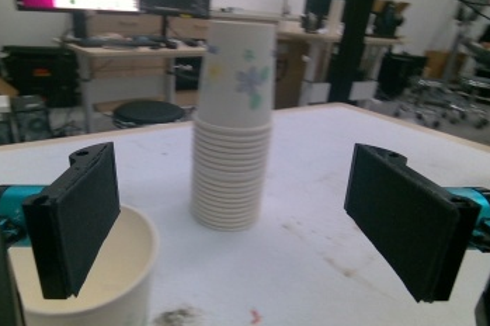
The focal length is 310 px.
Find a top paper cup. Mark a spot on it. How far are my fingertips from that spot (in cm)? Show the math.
Where the fingertips would meet: pixel (231, 177), depth ≈ 11.4 cm
Top paper cup: pixel (236, 93), depth ≈ 23.6 cm
Forward = object depth - fingertip depth = 23.6 - 11.4 = 12.2 cm
Right of the fingertips ≈ 1.5 cm
Down from the fingertips ≈ -5.7 cm
Straight-line distance = √(forward² + right² + down²) = √(12.2² + 1.5² + (-5.7)²) = 13.5 cm
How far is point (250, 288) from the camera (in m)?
0.23
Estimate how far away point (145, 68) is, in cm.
199.2
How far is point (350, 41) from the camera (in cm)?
137.0
